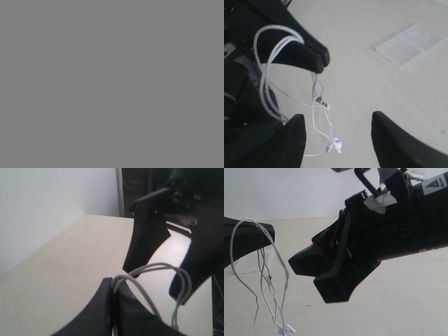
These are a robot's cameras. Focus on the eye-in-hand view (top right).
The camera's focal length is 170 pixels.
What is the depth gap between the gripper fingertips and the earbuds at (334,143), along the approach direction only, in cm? 23.1
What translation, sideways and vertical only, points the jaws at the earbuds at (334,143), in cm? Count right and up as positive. (-0.1, -21.9)
